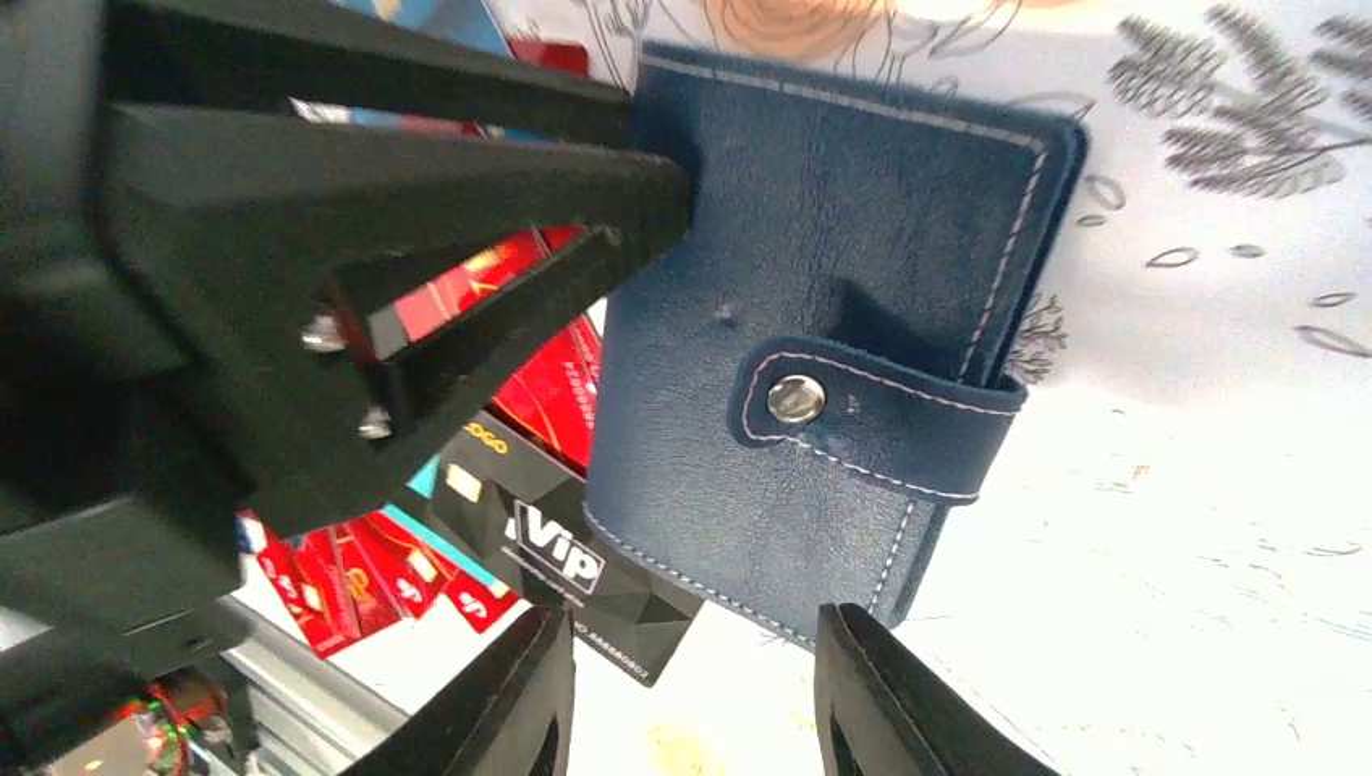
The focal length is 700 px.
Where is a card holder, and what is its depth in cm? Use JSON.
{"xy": [840, 243], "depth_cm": 11.3}
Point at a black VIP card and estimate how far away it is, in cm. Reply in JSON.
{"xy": [567, 566], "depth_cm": 19.5}
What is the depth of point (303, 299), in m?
0.086
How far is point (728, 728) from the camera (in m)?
0.187
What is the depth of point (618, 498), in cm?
15.6
